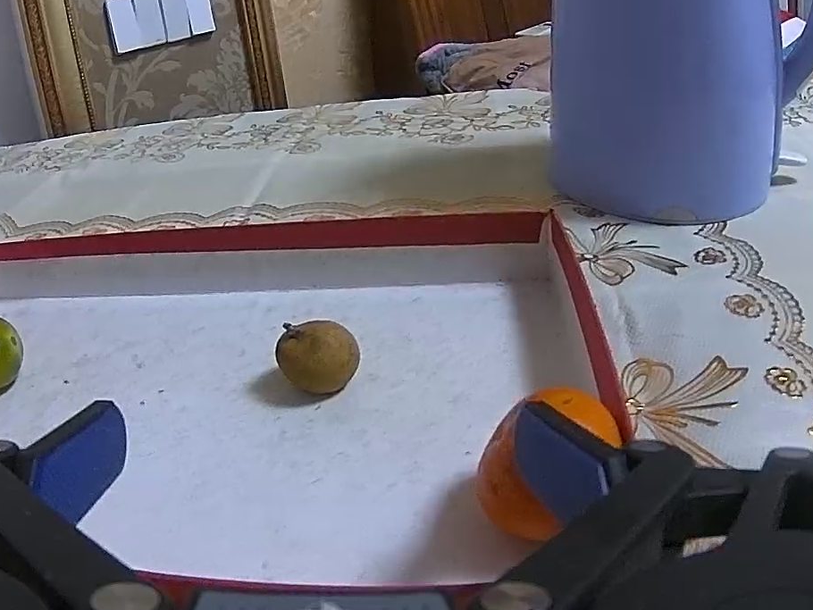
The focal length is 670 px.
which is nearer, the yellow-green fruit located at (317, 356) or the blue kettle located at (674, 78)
the yellow-green fruit
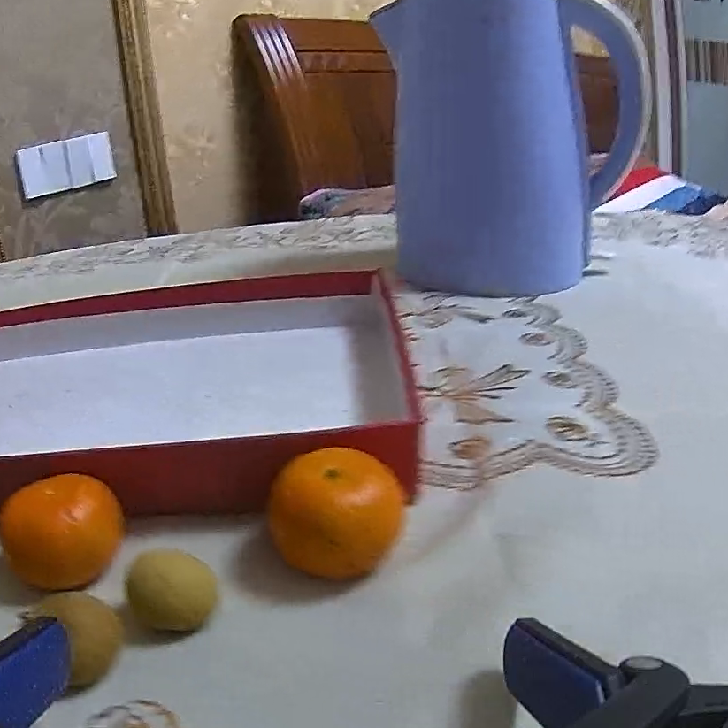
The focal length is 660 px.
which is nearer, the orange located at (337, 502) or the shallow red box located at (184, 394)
the orange
